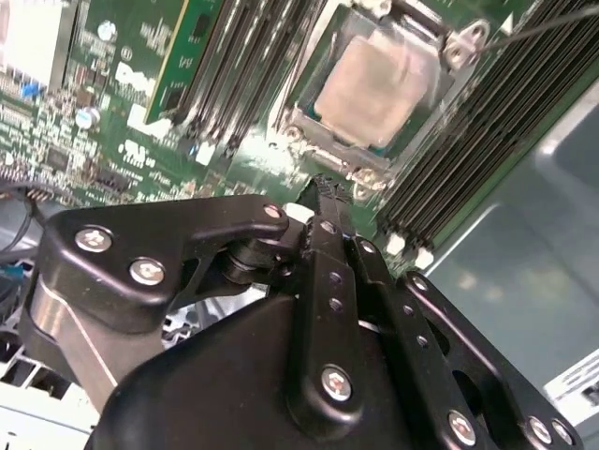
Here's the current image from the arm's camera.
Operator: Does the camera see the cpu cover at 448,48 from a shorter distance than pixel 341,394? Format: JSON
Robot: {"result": false}
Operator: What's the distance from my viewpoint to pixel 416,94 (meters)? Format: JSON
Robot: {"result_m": 0.176}
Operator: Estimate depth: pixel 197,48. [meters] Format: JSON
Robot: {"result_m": 0.161}
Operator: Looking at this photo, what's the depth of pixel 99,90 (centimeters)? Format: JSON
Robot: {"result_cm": 18.5}
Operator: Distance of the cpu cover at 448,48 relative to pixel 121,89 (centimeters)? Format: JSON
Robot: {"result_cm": 15.8}
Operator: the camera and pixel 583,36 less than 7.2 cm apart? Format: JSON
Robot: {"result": false}
